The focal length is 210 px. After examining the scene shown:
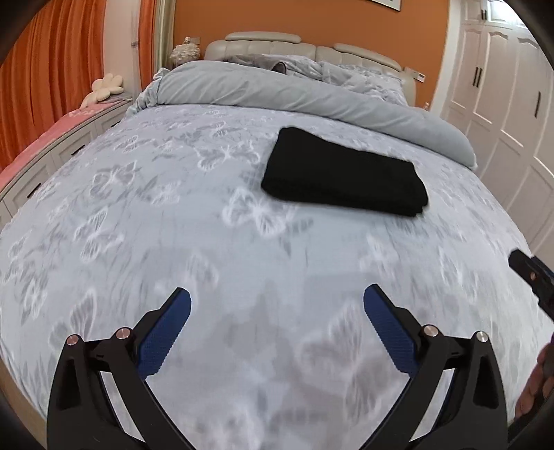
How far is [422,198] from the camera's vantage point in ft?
1.073

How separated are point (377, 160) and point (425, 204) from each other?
0.139 m

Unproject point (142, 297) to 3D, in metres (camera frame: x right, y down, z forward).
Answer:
(-0.155, 0.084, 0.202)

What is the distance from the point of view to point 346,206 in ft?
1.138

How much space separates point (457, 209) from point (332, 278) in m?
0.468

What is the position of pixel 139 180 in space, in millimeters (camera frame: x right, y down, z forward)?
(-276, -90, 363)

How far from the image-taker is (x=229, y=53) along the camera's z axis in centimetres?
128.2

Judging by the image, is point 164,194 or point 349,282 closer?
point 349,282

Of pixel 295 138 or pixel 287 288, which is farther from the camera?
pixel 295 138

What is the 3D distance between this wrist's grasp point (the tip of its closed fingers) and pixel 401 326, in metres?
0.080

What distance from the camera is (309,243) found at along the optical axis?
0.290 m

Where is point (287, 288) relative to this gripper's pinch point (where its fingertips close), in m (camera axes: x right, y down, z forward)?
(0.013, 0.038, 0.108)

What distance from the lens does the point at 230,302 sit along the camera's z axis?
0.218 m

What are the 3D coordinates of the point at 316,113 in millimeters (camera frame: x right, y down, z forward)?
(171, -464, 789)

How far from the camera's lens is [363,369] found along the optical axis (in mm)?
170

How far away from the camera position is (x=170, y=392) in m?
0.136

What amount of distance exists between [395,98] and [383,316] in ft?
4.945

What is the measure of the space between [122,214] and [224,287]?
22.8 centimetres

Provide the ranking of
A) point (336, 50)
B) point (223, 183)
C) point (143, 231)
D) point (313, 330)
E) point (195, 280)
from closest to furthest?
point (313, 330) < point (195, 280) < point (143, 231) < point (223, 183) < point (336, 50)

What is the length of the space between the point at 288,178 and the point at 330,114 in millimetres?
626

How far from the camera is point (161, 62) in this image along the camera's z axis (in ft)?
4.396

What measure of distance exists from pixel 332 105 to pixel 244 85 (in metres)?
0.390

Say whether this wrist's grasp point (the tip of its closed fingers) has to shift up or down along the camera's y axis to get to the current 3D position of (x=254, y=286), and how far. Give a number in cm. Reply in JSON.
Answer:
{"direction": "down", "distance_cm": 3.5}

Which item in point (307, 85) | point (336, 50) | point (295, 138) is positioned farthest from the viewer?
point (336, 50)

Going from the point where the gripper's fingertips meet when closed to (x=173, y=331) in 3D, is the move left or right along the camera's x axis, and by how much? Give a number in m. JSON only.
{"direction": "left", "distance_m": 0.049}

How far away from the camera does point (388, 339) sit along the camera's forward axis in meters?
0.078

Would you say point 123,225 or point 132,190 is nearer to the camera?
point 123,225
